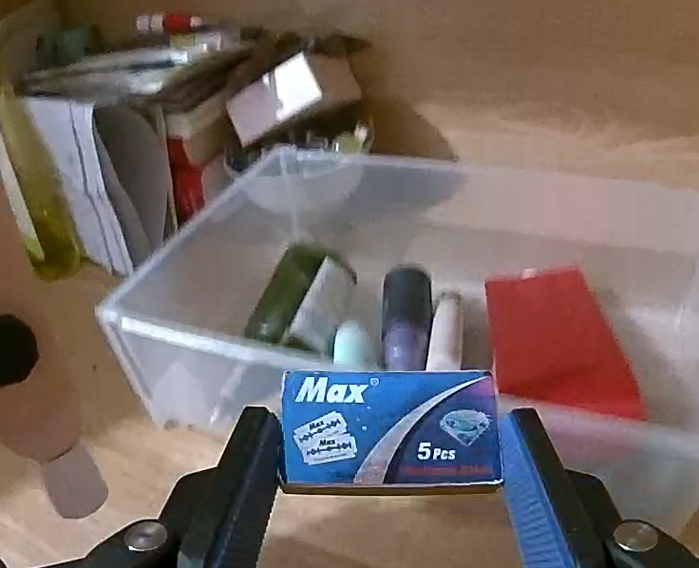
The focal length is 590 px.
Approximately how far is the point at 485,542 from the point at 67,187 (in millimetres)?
365

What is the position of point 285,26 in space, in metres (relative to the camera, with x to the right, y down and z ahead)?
(-0.052, -0.201, 0.426)

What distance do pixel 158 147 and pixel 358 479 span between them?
0.338 m

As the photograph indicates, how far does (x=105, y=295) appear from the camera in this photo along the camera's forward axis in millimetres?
399

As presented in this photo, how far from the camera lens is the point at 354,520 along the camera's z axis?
0.762ft

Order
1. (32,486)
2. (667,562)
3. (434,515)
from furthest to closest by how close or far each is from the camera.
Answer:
(32,486) > (434,515) > (667,562)

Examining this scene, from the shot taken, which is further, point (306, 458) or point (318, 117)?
point (318, 117)

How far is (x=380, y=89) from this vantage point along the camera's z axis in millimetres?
427

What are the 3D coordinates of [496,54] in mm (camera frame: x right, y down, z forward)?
(100, -160, 376)

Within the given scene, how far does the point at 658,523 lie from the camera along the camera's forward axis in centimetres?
18.3

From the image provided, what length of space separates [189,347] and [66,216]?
260 millimetres

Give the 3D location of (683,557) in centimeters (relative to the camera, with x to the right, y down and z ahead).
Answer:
(4.7, 3.9, 6.7)

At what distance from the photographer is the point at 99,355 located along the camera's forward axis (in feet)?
1.129

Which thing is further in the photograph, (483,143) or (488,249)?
(483,143)

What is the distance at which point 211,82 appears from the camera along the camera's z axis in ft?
1.269

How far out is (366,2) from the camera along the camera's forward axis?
391 millimetres

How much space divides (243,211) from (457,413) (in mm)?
230

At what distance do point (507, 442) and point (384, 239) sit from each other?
0.253m

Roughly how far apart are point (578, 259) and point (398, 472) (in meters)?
0.230

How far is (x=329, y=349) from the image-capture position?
283 mm

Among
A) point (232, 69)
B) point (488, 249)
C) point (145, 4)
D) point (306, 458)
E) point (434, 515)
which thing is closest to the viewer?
point (306, 458)

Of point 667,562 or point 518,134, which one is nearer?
point 667,562

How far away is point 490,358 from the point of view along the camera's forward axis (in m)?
0.295
